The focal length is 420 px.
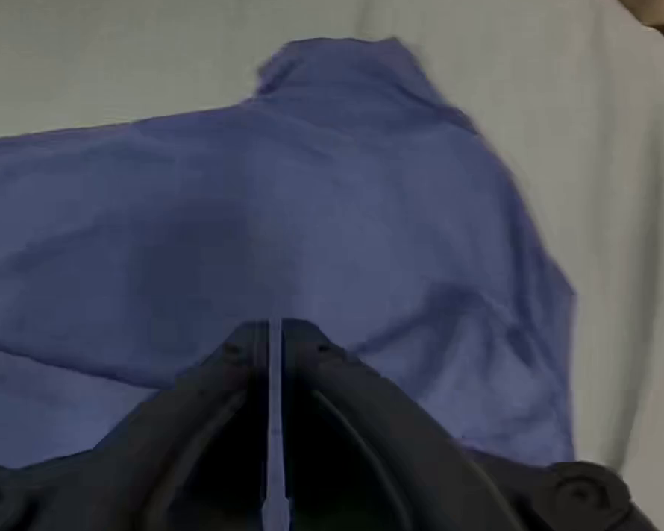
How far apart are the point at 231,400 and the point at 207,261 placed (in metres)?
0.22

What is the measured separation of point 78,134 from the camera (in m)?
0.35

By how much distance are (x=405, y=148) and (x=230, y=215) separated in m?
0.14

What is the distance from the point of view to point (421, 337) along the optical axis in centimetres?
26.3

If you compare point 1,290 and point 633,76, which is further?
point 633,76

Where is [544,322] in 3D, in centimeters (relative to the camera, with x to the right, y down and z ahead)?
(13.9, 4.4, 26.2)

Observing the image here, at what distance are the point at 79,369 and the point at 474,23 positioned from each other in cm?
49.4

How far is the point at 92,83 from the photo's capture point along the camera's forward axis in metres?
0.39

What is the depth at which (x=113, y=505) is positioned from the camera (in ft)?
0.16

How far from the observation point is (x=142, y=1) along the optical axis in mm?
462

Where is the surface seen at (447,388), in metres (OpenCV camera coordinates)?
(0.068, 0.074, 0.245)

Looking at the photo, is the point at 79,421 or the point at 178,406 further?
the point at 79,421

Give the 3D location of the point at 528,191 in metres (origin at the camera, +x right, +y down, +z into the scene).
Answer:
(0.153, -0.049, 0.307)

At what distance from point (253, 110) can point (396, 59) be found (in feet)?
0.48

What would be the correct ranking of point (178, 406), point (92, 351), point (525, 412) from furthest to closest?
1. point (92, 351)
2. point (525, 412)
3. point (178, 406)

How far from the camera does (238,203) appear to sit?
305mm

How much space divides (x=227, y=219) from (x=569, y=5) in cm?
48.5

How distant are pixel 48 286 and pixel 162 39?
31.7 centimetres

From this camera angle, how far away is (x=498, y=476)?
2.56 inches

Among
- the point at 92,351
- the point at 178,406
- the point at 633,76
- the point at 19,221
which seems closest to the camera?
the point at 178,406

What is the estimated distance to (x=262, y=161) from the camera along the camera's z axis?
31.7cm

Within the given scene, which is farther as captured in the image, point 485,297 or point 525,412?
point 485,297

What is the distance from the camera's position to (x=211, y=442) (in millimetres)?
72
